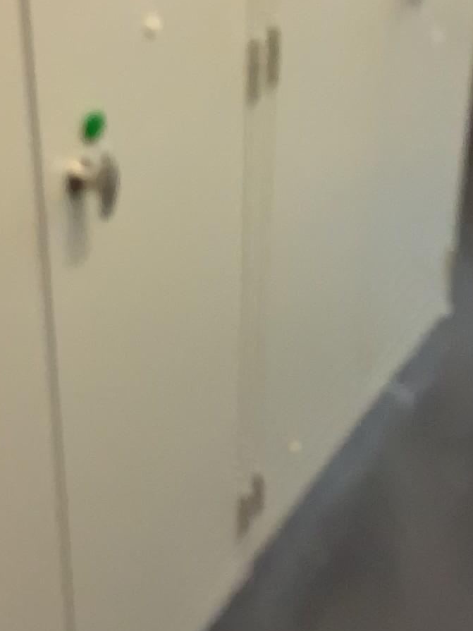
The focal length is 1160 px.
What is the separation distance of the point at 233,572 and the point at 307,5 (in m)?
0.97

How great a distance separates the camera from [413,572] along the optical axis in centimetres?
209

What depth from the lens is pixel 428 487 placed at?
2.28 meters

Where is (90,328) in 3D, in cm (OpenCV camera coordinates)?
(-18, 2, 143)

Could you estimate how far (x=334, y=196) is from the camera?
1.96 meters

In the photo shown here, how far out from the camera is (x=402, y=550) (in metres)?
2.13

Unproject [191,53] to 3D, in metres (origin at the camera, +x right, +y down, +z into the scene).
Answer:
(-0.06, -0.32, 1.42)

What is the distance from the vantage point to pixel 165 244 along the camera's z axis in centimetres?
148

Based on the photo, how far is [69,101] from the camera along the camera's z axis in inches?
46.9

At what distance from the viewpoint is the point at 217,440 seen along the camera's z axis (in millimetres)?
1846

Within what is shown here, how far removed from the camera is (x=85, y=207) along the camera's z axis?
1304 millimetres

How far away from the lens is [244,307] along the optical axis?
5.86 feet

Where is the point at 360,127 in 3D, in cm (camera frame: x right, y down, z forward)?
(22, -32, 198)
